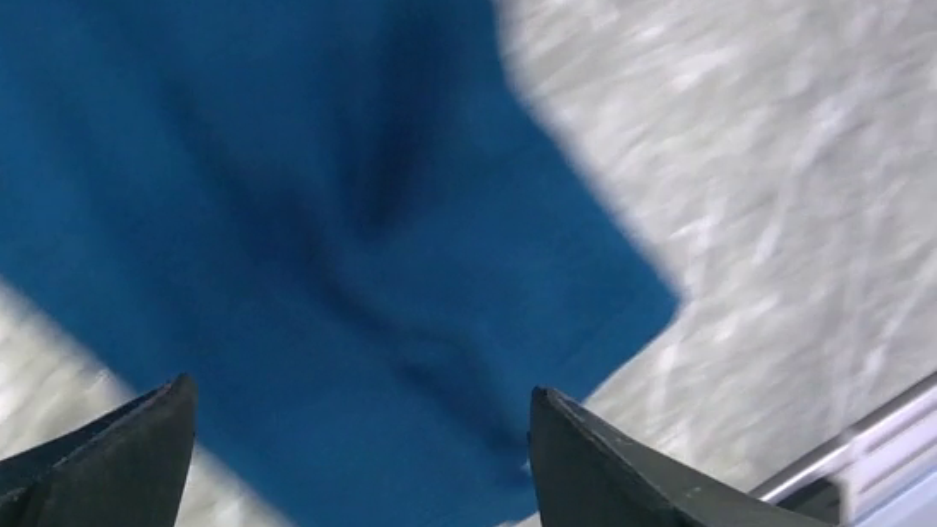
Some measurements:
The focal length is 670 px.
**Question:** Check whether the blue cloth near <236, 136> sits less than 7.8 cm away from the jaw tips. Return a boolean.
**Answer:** false

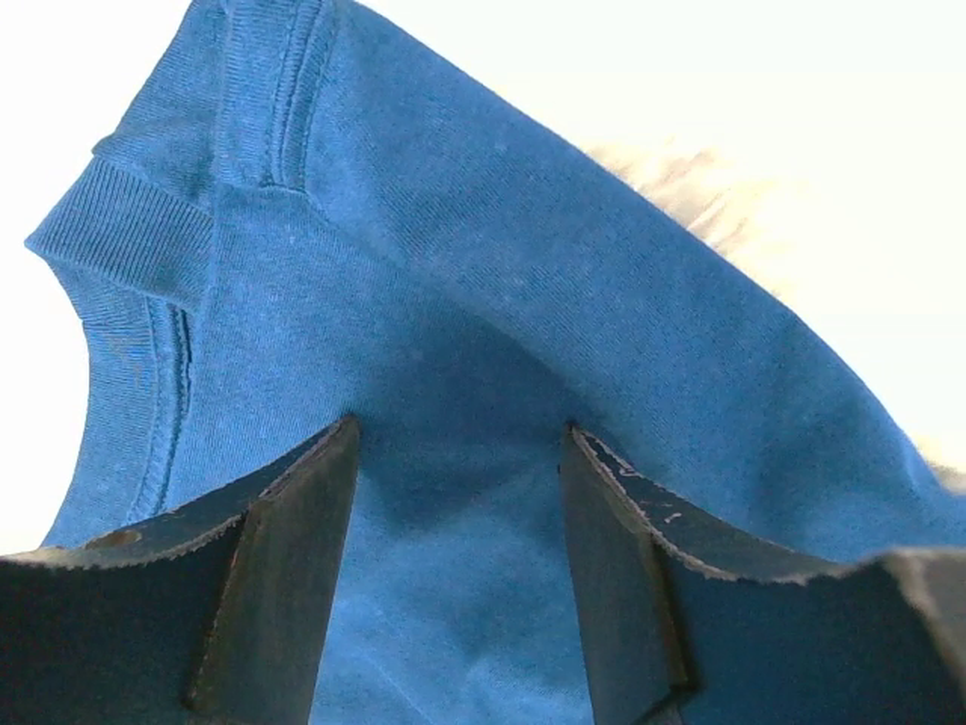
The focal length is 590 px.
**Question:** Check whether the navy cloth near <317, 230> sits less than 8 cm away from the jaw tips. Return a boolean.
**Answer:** true

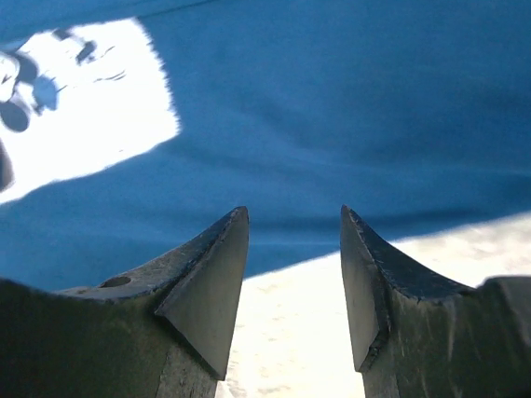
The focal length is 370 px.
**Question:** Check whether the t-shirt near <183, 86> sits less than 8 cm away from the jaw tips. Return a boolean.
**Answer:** false

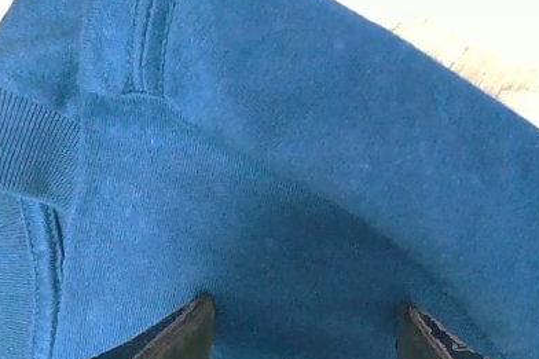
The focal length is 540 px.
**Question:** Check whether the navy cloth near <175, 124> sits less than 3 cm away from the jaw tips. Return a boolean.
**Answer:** false

